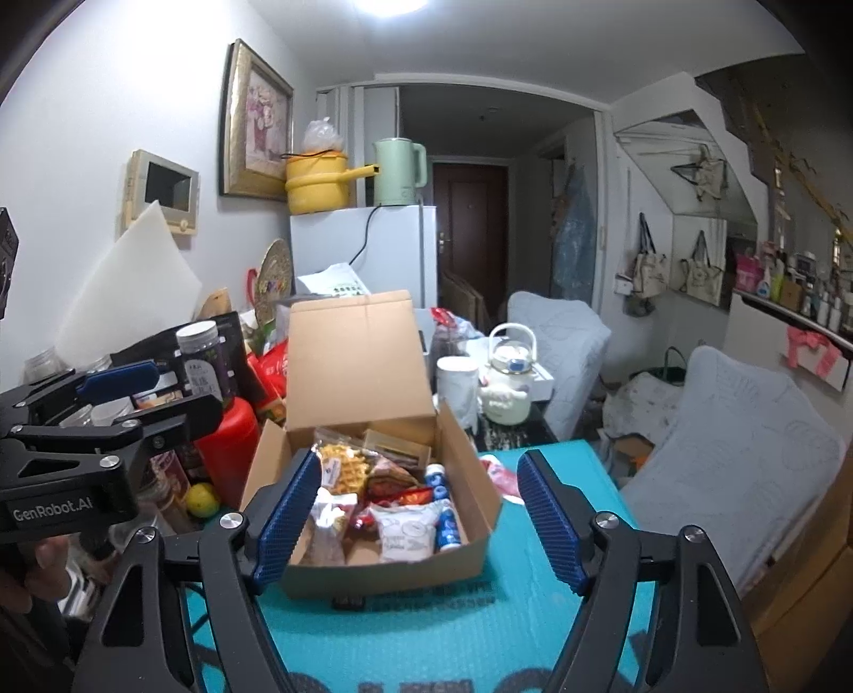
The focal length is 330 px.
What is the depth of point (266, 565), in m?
0.070
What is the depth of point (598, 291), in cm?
173.2
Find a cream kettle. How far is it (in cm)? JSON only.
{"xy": [505, 395], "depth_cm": 57.5}
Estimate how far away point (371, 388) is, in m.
0.498
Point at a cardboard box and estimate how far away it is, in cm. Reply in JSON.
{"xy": [356, 373], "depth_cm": 50.8}
